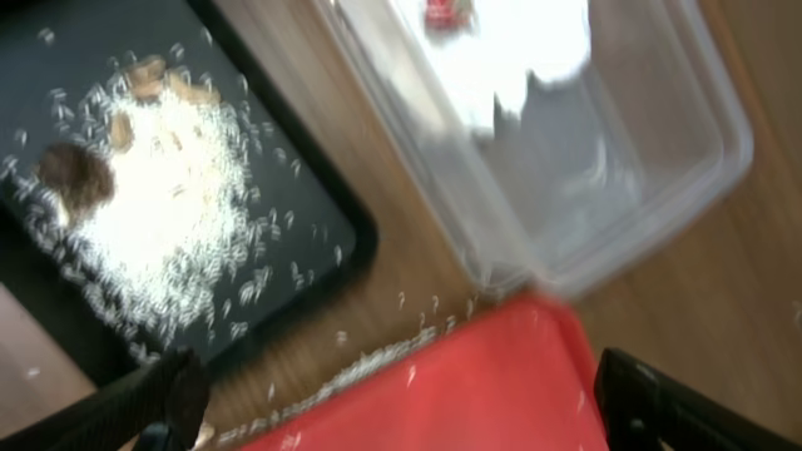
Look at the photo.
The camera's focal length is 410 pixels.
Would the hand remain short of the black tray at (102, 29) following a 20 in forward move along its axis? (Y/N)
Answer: N
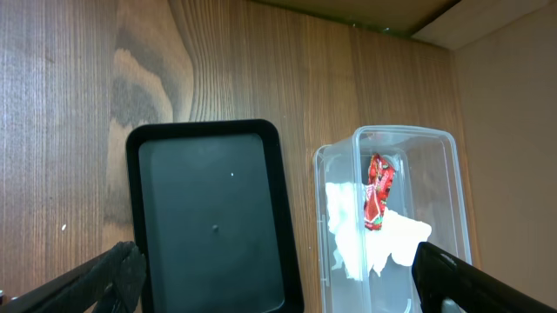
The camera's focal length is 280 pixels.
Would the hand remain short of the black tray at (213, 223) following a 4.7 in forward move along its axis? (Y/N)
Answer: Y
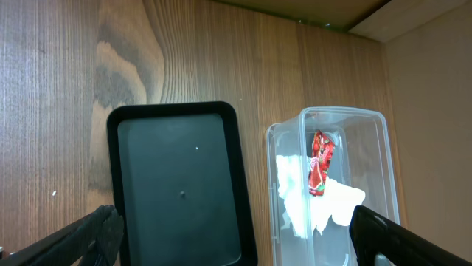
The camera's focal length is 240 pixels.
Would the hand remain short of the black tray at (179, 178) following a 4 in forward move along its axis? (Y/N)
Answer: Y
